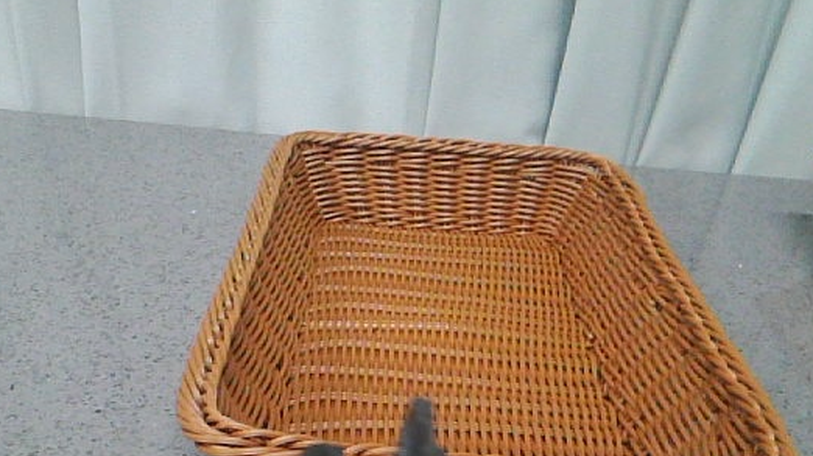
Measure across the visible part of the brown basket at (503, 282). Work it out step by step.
Real size ≈ 24.0 cm
Edge pixels: (206, 316), (735, 351)
Size in pixels = √((735 - 206)² + (351 - 316)²) = 530 px
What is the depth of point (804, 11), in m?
0.67
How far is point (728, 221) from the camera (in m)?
0.65
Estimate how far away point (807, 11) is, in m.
0.67
